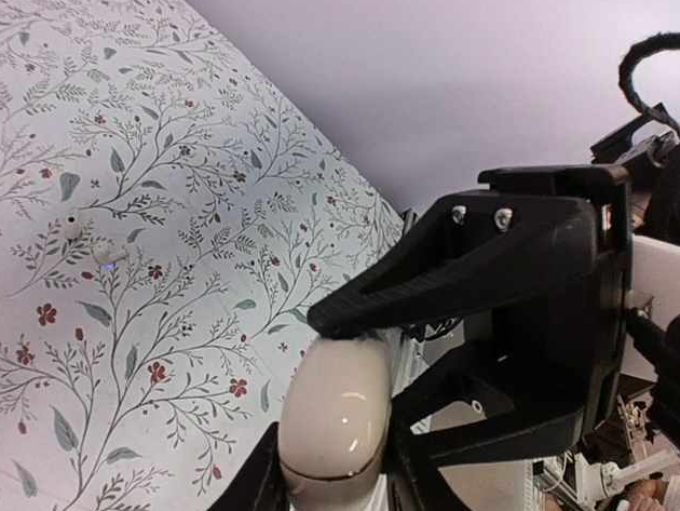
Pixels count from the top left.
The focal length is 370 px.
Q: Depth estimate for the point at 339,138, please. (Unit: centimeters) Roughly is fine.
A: Estimated at 70 centimeters.
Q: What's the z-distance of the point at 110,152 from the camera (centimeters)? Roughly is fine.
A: 31 centimeters from the camera.
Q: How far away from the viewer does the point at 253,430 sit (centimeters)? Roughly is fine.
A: About 28 centimeters.
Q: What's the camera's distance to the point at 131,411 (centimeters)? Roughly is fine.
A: The camera is 22 centimeters from the point at 131,411.
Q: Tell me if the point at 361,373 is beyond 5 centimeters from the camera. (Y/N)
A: Y
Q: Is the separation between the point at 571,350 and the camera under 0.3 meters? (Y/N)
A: Y
